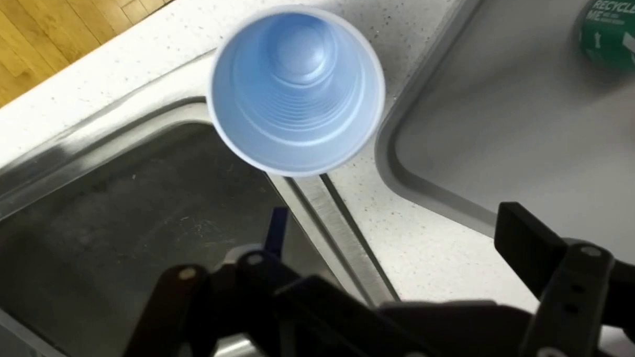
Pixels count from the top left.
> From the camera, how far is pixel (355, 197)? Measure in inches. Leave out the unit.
14.6
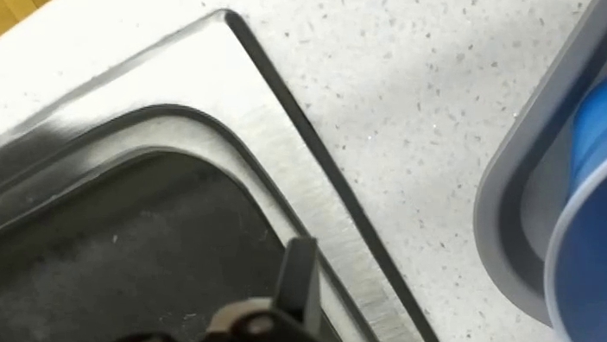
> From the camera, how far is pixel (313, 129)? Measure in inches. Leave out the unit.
11.8
